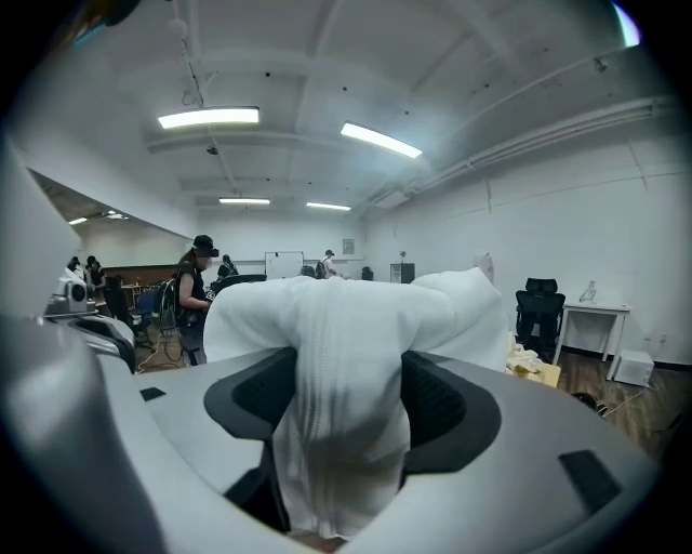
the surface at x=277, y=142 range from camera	2.56 metres
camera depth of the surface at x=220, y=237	4.51 metres
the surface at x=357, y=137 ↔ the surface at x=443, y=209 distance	2.46 metres
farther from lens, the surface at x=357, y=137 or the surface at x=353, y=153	The surface at x=353, y=153
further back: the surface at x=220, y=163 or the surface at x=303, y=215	The surface at x=303, y=215
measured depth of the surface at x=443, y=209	3.19 metres
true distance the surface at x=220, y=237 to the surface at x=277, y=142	3.68 metres
